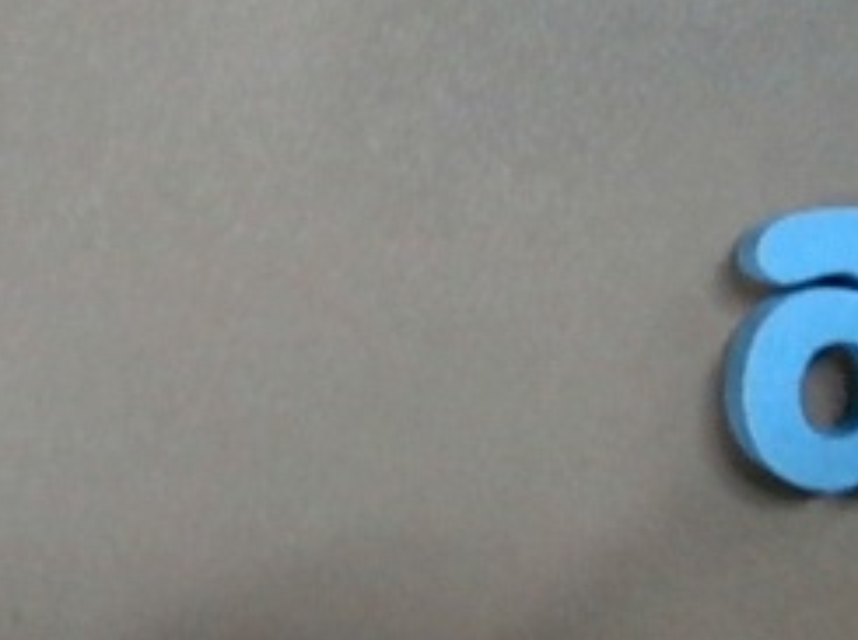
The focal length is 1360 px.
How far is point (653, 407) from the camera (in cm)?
16.6
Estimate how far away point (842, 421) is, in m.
0.165
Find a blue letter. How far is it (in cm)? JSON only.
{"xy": [849, 271], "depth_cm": 15.8}
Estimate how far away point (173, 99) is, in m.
0.158
